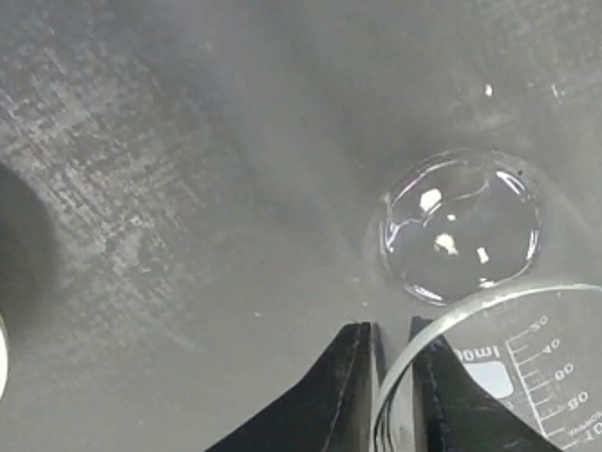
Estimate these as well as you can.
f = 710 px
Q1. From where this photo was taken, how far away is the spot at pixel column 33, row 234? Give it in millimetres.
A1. 180

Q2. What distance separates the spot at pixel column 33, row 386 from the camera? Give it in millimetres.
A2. 201

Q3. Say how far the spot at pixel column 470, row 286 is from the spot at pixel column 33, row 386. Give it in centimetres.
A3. 12

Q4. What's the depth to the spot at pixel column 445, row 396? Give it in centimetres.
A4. 10

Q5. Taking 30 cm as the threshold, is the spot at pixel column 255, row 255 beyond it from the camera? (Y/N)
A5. N

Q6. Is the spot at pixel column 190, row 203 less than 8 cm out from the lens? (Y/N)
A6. N

